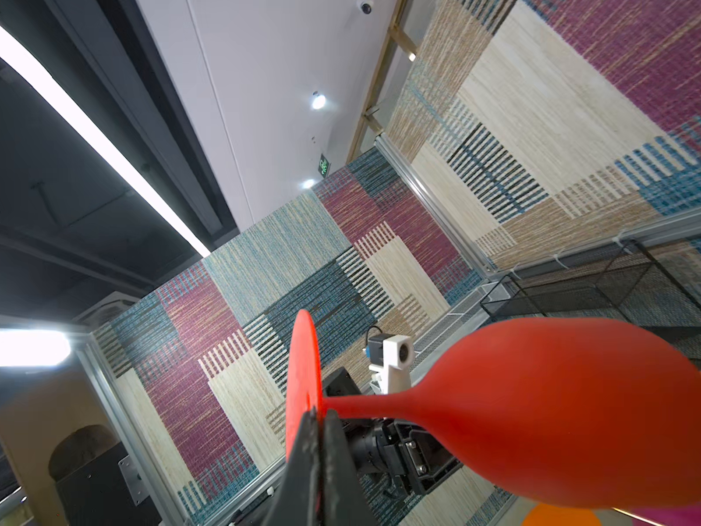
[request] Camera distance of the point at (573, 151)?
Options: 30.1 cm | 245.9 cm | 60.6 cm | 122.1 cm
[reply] 60.6 cm
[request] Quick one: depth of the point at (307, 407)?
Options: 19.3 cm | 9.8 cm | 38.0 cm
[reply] 9.8 cm
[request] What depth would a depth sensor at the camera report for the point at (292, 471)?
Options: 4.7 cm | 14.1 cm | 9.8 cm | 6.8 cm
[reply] 6.8 cm
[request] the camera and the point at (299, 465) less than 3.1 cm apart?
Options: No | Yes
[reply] No
